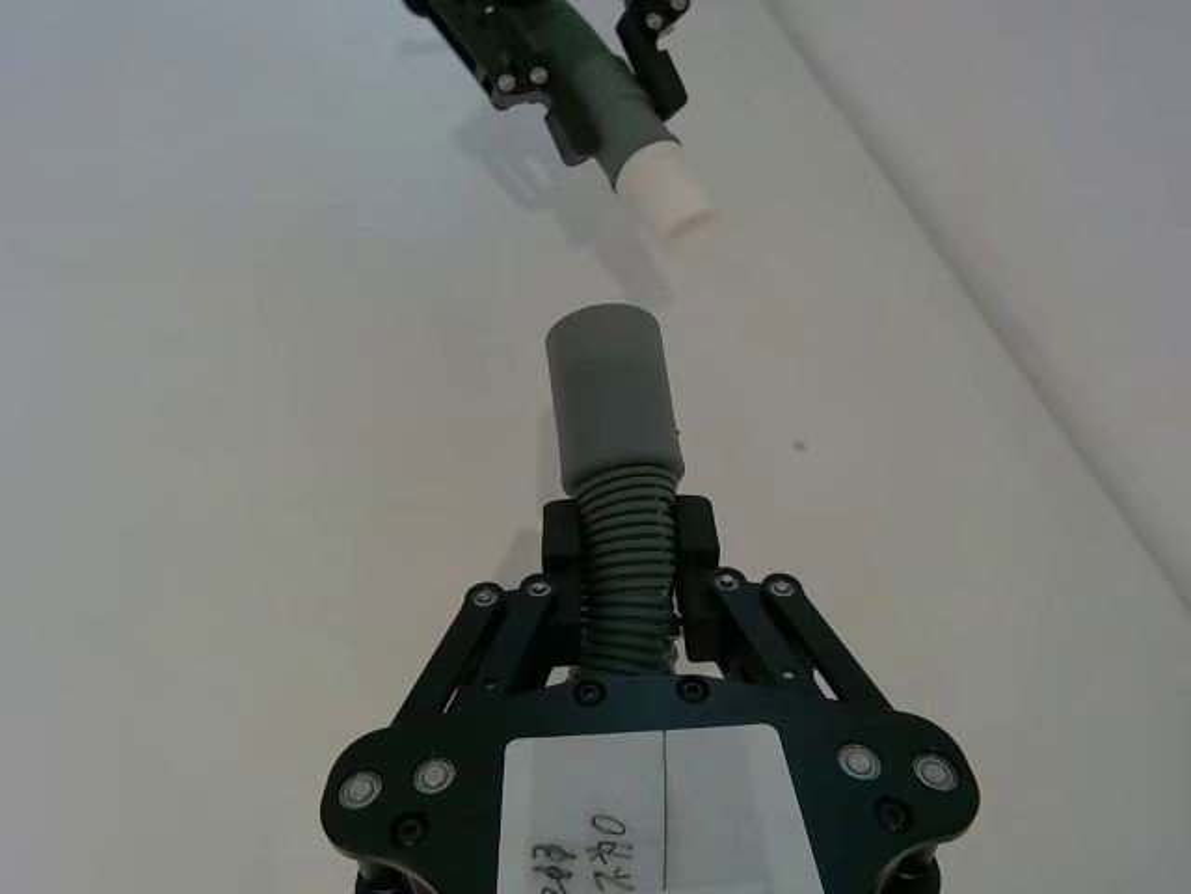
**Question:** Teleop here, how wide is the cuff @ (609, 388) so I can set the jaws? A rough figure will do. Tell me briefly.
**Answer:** Probably around 1in.

